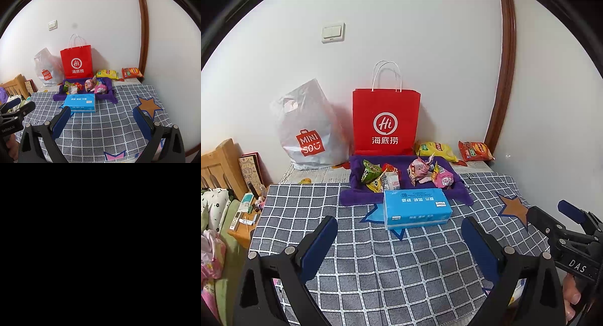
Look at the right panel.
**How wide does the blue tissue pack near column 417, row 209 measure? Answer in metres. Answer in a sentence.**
The physical width of the blue tissue pack near column 417, row 209 comes out to 0.09 metres.

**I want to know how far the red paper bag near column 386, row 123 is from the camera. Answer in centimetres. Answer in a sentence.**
From the lens, the red paper bag near column 386, row 123 is about 52 centimetres away.

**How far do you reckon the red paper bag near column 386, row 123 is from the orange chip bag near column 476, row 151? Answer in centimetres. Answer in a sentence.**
The vector from the red paper bag near column 386, row 123 to the orange chip bag near column 476, row 151 has a length of 46 centimetres.

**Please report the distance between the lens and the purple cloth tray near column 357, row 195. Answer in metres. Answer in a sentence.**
The purple cloth tray near column 357, row 195 has a depth from the camera of 0.39 metres.

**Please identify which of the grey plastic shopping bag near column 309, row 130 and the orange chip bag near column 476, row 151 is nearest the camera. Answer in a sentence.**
Of the grey plastic shopping bag near column 309, row 130 and the orange chip bag near column 476, row 151, nearest the camera position is the grey plastic shopping bag.

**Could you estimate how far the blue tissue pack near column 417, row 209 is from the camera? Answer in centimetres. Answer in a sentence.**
The blue tissue pack near column 417, row 209 has a depth from the camera of 34 centimetres.

